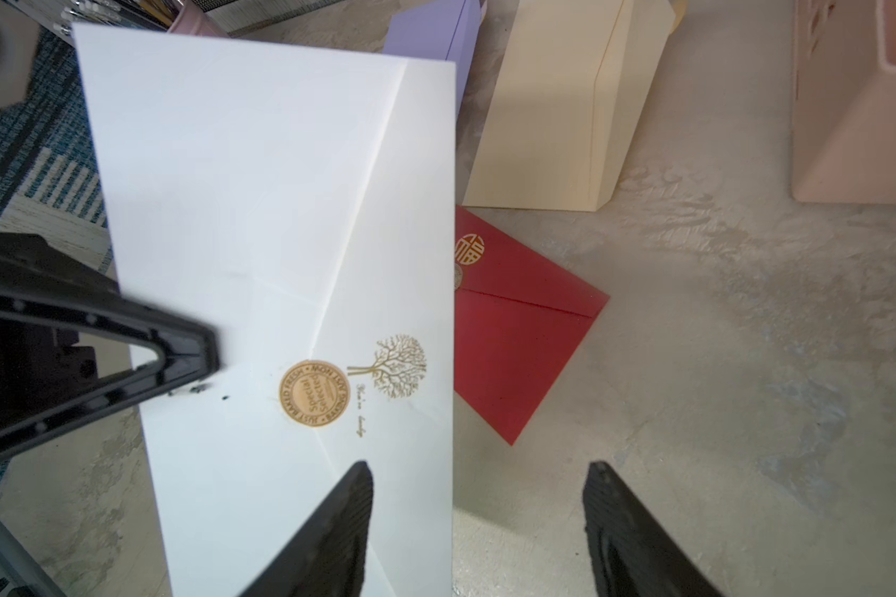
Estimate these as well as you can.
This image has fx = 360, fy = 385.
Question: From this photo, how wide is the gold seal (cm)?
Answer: 2.7

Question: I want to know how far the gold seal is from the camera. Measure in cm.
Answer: 14.7

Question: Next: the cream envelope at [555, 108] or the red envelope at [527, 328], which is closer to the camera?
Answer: red envelope

